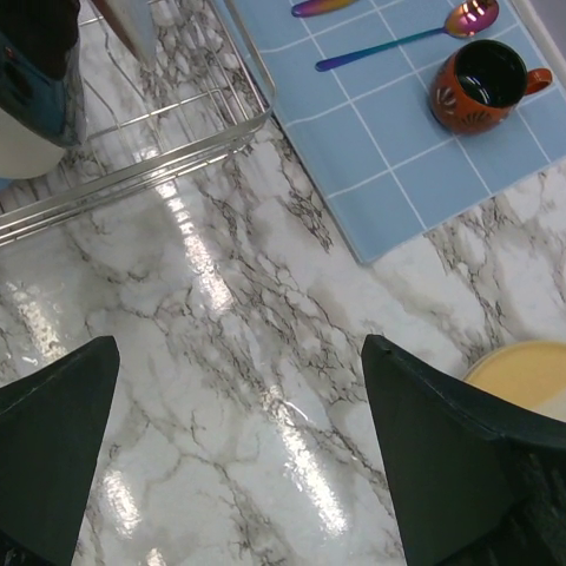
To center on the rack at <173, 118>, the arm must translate left.
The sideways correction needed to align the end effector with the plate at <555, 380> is 29.2 cm right.
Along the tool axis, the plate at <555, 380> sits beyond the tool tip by 12.9 cm.
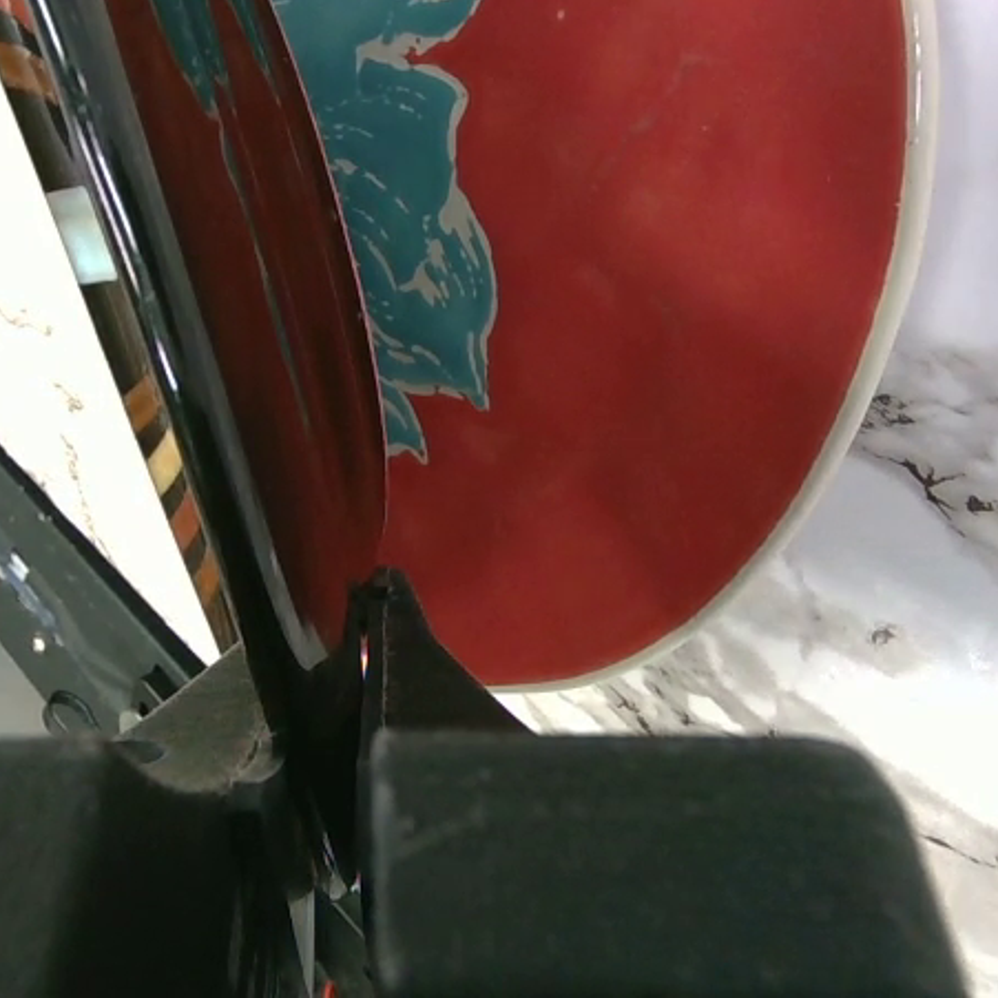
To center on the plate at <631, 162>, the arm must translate right.
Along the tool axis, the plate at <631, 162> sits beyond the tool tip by 5.3 cm.
